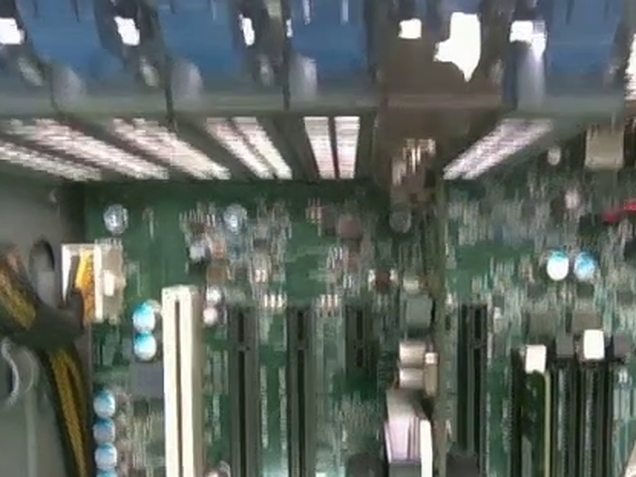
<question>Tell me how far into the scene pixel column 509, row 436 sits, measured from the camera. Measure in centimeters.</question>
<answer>20.9</answer>
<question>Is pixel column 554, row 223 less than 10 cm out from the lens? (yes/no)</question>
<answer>No.</answer>
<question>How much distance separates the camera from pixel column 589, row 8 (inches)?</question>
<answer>3.6</answer>
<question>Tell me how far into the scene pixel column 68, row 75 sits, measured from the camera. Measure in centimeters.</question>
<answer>10.9</answer>
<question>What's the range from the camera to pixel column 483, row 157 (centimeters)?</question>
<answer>16.5</answer>
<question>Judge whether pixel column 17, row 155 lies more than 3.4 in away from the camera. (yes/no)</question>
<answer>Yes.</answer>
